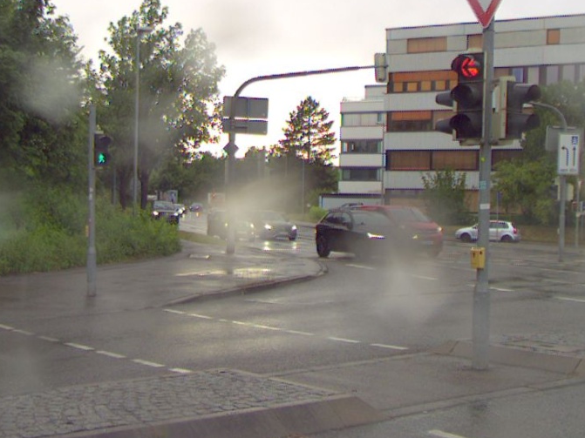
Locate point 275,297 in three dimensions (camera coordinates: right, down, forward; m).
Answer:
(-0.34, 1.33, 15.17)

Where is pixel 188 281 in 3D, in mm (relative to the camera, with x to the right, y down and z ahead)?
(-2006, 1161, 16335)

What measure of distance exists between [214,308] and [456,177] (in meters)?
56.3

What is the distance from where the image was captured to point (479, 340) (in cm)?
966

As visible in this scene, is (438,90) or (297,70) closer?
(438,90)

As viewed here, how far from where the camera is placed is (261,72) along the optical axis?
29746 millimetres

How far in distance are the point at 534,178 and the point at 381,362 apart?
5442 cm

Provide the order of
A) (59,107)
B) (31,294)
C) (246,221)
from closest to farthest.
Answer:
1. (31,294)
2. (59,107)
3. (246,221)

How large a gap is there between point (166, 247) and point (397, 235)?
7.65m

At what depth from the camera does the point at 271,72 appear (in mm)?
29781

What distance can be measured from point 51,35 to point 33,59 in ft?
12.2

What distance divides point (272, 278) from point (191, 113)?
2874 cm

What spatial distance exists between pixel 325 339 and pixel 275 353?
114 centimetres

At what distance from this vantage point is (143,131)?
1857 inches

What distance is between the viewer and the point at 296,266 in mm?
20522

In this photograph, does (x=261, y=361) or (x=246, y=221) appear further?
(x=246, y=221)

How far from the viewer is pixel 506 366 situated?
8.72m

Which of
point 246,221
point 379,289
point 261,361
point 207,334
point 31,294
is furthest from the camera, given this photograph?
point 246,221

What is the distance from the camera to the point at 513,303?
37.0 ft

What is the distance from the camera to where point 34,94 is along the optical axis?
23.1 metres

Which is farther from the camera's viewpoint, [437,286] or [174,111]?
[174,111]

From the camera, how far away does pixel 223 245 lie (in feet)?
95.4

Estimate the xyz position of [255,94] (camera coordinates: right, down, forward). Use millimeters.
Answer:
(-1363, -4152, 29796)
